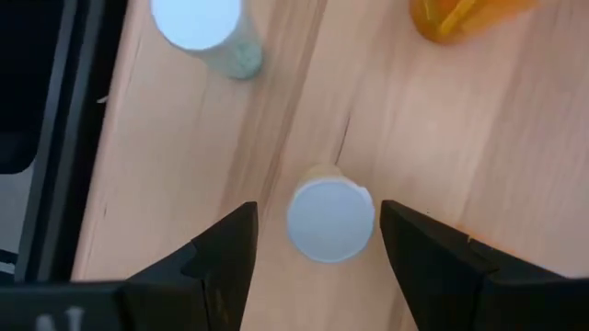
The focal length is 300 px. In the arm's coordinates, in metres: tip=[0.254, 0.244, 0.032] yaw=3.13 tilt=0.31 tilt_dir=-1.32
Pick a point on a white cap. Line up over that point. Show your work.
White cap: at (329, 214)
Going straight down, the gripper lands at: (322, 217)
Gap right in the picture ~ 0.002 m
Gap up in the picture ~ 0.006 m
Picture right, in the arm's axes = (cos(yaw), sin(yaw)) = (cos(3.13), sin(3.13)) = (-1.000, 0.012)
Picture up, in the arm's axes = (-sin(yaw), cos(yaw)) = (-0.012, -1.000)
Move = gap right * picture right + gap up * picture up = 0.002 * (-1.000, 0.012) + 0.006 * (-0.012, -1.000) = (-0.002, -0.006) m
Target = tip + move = (0.254, 0.244) + (-0.002, -0.006) = (0.252, 0.238) m
Distance to move = sqrt((-0.002)**2 + (-0.006)**2) = 0.006 m
Lined up to begin with (within 0.02 m)? 0.006 < 0.02, so yes
